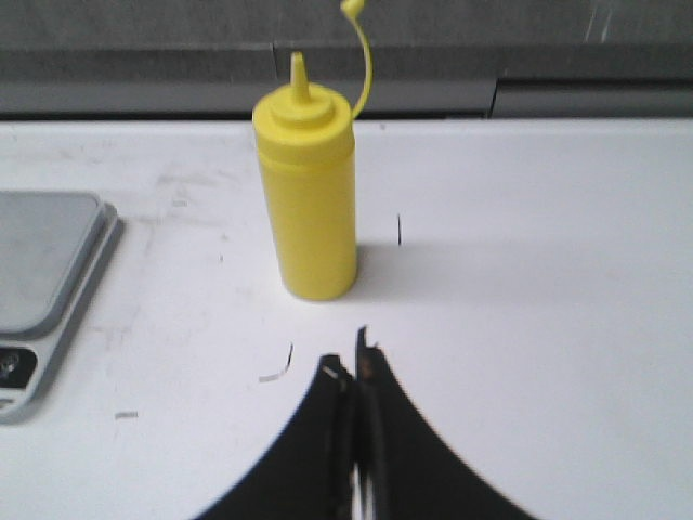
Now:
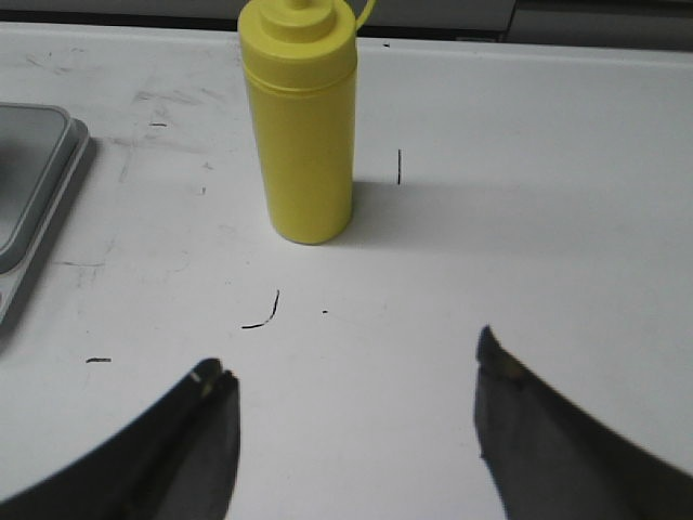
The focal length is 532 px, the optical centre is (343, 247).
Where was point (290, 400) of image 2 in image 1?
hidden
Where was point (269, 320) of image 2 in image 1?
[284, 371]
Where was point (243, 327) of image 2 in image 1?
[259, 379]
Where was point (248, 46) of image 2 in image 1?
[261, 135]
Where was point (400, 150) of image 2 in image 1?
[399, 215]
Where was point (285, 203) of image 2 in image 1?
[295, 265]
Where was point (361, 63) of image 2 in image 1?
[358, 144]
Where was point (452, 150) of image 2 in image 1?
[444, 214]
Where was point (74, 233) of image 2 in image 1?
[104, 302]
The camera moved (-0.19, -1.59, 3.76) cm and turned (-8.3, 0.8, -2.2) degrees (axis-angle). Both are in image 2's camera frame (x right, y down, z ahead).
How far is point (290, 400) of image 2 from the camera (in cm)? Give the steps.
Same point in image 1: hidden, so can't triangulate
Depth by eye: about 32.6 cm
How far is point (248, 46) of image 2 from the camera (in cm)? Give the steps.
Same point in image 1: (261, 135)
Lens distortion: small
With the camera's turn undone = (261, 135) rotated by (8.3, -0.8, 2.2) degrees = (256, 48)
Disparity in x = 256 - 248 = 8 px, too small to triangulate
Depth by eye: about 25.9 cm
